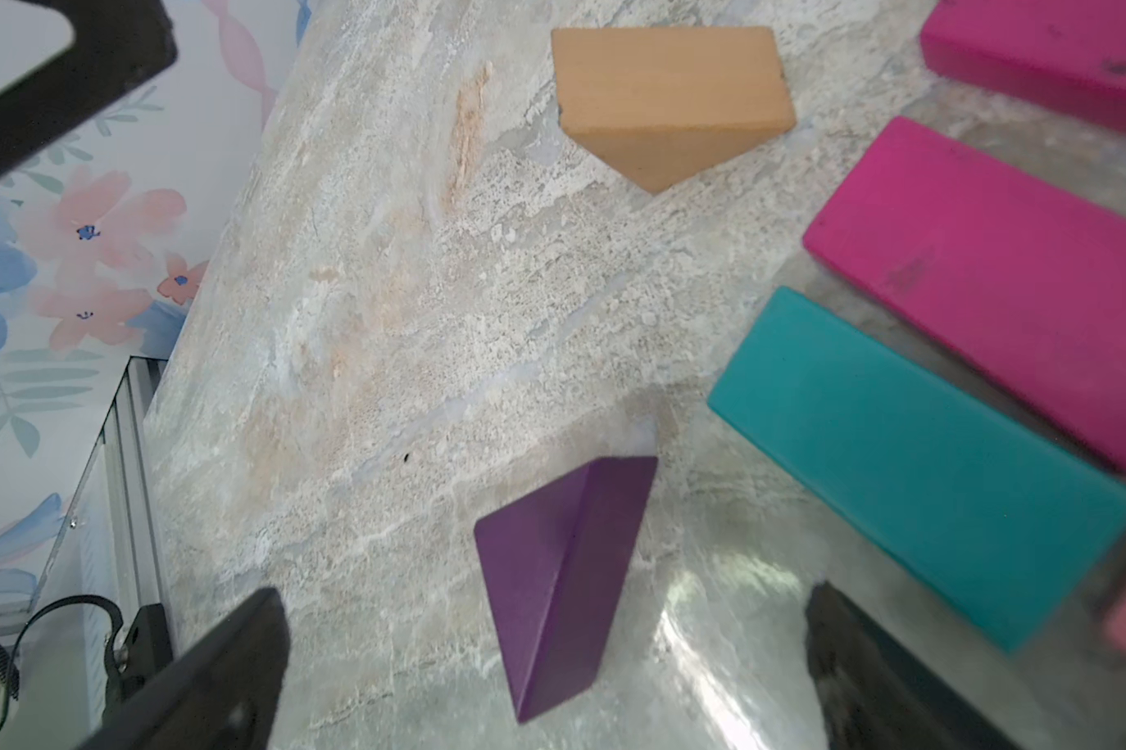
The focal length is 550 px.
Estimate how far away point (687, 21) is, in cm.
16.2
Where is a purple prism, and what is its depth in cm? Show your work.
Location: (553, 545)
Edges: (480, 559), (618, 598)
Apparent size = √((618 − 480)² + (598 − 559)²) = 143 px
Actual size ≈ 3.5 cm
Depth = focal length × actual size ÷ apparent size = 550 × 3.5 ÷ 143 = 13.5 cm
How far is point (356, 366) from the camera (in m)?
0.240
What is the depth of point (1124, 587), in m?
0.088
